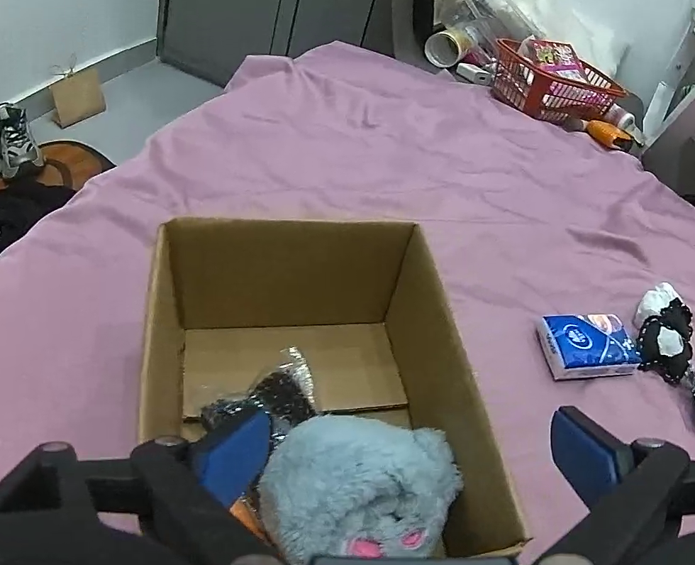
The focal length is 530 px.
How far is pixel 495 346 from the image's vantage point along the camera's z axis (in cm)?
37.9

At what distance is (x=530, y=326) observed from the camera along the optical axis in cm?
39.7

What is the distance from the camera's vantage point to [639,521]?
0.210 feet

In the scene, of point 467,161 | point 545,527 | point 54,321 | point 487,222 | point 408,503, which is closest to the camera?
point 408,503

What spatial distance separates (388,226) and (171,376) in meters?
0.152

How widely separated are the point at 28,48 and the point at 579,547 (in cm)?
149.5

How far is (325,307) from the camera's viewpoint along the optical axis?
0.355 m

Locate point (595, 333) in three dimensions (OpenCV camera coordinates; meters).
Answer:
(0.187, 0.039, 0.370)

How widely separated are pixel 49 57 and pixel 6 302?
1193 millimetres

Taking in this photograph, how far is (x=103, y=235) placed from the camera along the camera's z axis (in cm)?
37.8

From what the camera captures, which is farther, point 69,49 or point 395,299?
point 69,49

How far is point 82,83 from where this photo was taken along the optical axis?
1.241 m

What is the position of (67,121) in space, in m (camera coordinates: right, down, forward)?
(-0.758, -0.423, 1.222)

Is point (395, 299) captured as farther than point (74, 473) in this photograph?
Yes

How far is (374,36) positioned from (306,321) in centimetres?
107.7

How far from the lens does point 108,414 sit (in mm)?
293

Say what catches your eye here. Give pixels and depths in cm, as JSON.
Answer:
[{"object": "blue tissue pack", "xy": [588, 346], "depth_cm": 36.0}, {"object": "fluffy grey plush toy", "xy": [357, 493], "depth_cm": 21.5}, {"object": "cardboard box", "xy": [304, 326], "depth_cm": 36.4}, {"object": "red basket", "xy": [552, 89], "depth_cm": 67.1}, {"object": "pink bedsheet", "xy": [347, 142], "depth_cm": 52.3}]

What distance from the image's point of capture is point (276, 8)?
1294 mm
